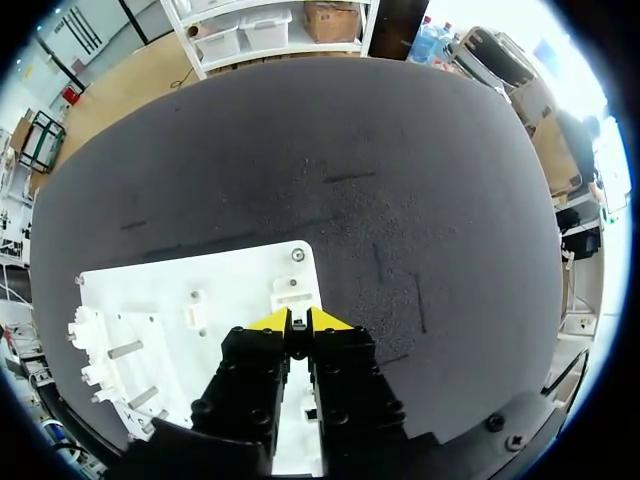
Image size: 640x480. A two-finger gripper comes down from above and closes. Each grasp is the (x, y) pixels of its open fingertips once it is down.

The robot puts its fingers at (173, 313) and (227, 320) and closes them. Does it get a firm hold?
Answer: Yes

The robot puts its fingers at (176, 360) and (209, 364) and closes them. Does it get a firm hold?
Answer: No

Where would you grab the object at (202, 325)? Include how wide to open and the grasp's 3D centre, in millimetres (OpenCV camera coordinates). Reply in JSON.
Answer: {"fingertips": [[180, 313], [217, 317]], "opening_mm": 34, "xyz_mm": [-84, 63, 138]}

